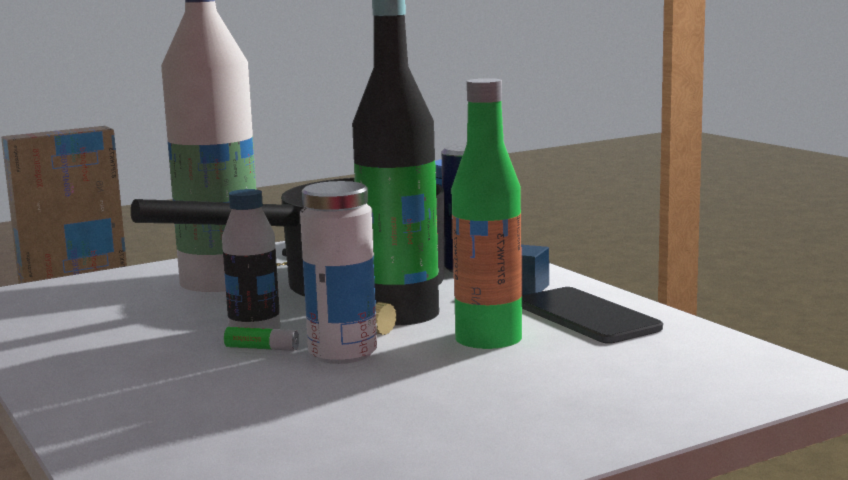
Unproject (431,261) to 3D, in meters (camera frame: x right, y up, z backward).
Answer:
(0.007, -0.020, -1.098)

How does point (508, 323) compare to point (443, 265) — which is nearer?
point (508, 323)

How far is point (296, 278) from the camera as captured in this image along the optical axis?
1.202 meters

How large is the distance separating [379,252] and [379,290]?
3.7 centimetres

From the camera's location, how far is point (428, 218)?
3.563 ft

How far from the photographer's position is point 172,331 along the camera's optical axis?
1.100 m

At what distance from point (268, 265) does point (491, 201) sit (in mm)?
220

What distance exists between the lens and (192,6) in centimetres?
117.9

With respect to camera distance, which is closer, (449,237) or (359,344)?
(359,344)

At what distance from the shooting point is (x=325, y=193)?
96.4 centimetres

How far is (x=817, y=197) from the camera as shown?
5378mm

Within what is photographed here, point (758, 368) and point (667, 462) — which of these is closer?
point (667, 462)

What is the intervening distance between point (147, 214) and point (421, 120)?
26.6 centimetres

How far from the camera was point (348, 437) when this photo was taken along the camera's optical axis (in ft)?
2.790

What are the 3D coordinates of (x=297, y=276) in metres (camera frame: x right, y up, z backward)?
(-0.129, -0.037, -1.199)

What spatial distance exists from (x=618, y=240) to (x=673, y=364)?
3.796m

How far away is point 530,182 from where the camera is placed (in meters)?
5.909
